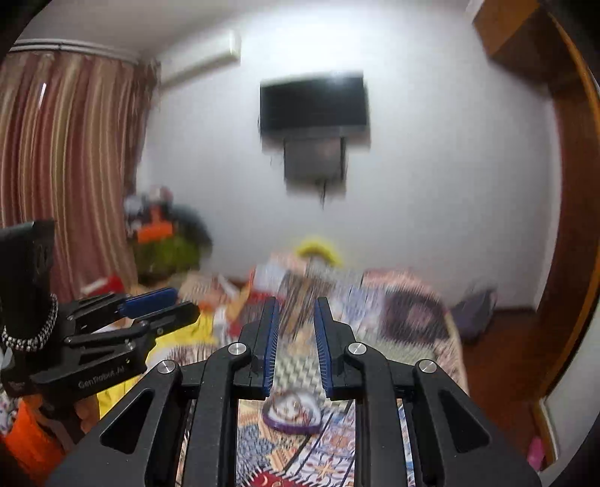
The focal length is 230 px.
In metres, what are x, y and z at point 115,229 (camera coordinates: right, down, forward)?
(-1.496, -0.154, 1.538)

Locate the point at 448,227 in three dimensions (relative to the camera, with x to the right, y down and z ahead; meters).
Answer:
(1.068, -0.138, 1.323)

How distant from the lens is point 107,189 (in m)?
1.40

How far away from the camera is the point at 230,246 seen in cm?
188.6

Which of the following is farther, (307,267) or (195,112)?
(195,112)

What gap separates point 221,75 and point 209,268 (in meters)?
1.73

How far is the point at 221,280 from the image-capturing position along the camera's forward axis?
3.979 feet

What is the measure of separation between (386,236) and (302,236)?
59.5 centimetres

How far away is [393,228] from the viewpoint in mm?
1456

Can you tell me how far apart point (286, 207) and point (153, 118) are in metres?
1.73

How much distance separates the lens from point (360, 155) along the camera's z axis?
1389 mm

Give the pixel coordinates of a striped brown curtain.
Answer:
[71, 149]

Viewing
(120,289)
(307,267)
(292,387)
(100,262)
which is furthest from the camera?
(100,262)

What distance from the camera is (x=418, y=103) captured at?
1.15 metres

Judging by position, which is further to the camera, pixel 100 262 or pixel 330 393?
pixel 100 262

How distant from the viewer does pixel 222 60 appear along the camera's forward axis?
4.486 ft

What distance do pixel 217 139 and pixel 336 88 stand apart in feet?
3.30

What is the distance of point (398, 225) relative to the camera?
1439mm
